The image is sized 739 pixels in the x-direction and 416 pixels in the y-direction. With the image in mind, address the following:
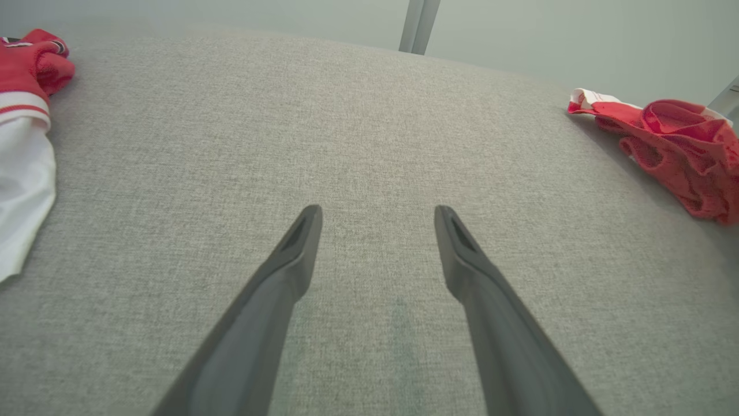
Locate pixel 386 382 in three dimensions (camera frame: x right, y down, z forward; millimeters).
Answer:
(7, 79, 120)

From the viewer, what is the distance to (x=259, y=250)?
0.143 meters

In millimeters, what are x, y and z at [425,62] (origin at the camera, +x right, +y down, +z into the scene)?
(72, -175, 363)

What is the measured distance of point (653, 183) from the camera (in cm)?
24.5

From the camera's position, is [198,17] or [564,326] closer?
[564,326]

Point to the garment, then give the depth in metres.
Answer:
[675, 138], 0.220 metres

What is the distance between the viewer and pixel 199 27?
0.321 meters

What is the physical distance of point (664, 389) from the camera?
13.8 cm

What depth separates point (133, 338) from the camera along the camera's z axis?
0.364 feet

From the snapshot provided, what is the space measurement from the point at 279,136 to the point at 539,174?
19.9cm

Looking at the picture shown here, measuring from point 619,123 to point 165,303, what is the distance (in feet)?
1.220

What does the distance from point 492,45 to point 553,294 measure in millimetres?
718

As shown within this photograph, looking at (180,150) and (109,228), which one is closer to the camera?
(109,228)

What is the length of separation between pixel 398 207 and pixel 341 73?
175mm

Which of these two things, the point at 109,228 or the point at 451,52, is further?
the point at 451,52

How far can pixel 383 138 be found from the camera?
0.707 feet

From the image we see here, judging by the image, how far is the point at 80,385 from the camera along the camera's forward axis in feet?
0.324

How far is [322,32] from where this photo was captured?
0.637 m
